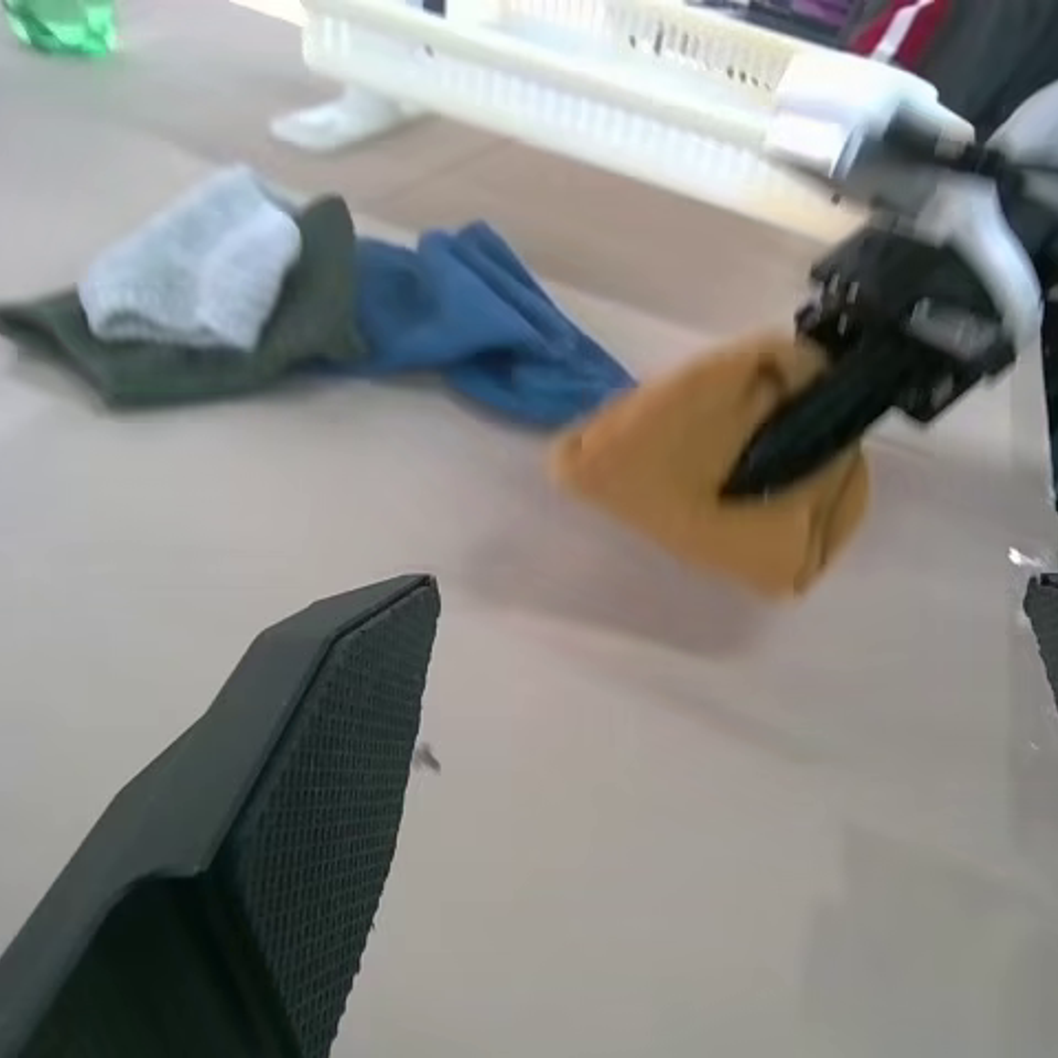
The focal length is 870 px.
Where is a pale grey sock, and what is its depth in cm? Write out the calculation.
Pixel: (195, 276)
Edges: (123, 340), (291, 219)
Apparent size = sqrt((291 - 123)^2 + (340 - 219)^2) = 207 px
Real size ≈ 7.6 cm
Depth = focal length * real size / apparent size = 870 * 7.6 / 207 = 31.9 cm
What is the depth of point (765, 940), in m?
0.203
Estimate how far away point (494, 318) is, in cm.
34.3
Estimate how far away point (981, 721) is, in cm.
27.4
